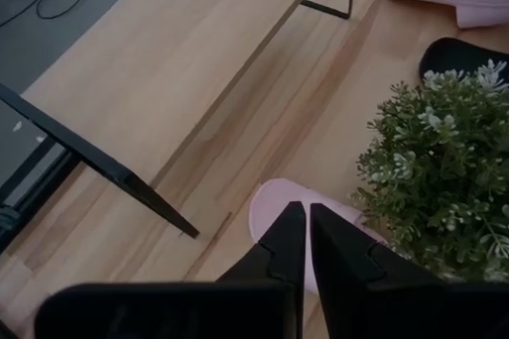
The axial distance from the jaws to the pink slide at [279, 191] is 0.26 metres.
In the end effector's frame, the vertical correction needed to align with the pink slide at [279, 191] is 0.11 metres down.
